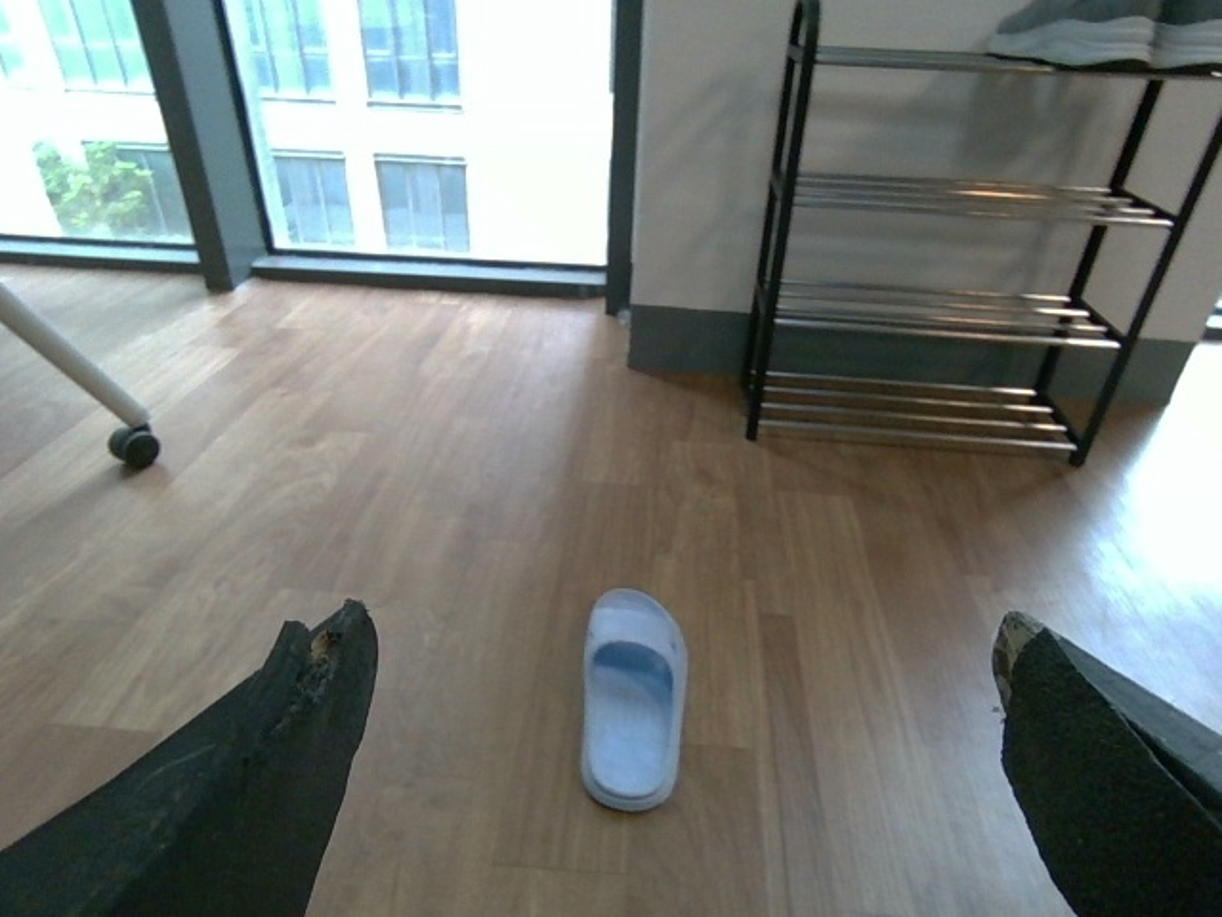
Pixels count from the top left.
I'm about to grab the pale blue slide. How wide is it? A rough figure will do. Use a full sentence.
The pale blue slide is approximately 9 cm in width.
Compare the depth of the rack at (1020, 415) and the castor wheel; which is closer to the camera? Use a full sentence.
From the camera's viewpoint, the closer of the rack at (1020, 415) and the castor wheel is the castor wheel.
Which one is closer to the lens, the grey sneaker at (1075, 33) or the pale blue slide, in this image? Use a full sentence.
Between the pale blue slide and the grey sneaker at (1075, 33), the nearer to the camera turns out to be the pale blue slide.
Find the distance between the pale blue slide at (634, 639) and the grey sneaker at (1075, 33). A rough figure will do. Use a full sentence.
The pale blue slide at (634, 639) and the grey sneaker at (1075, 33) sit about 87 cm from each other.
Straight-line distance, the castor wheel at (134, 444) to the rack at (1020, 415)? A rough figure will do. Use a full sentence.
The actual distance between the castor wheel at (134, 444) and the rack at (1020, 415) is close to 135 cm.
